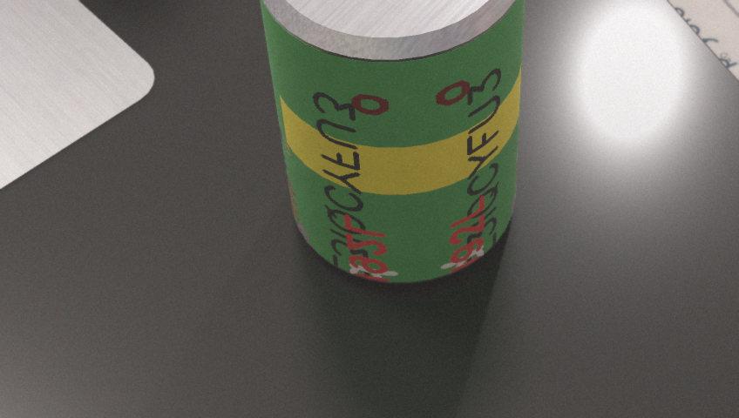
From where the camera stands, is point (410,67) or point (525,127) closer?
point (410,67)

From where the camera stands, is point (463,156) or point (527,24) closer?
point (463,156)

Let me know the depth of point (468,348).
around 44.0 cm

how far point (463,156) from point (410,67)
around 4.5 cm

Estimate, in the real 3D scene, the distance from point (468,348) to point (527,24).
around 14.1 cm

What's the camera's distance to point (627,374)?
around 43.2 cm

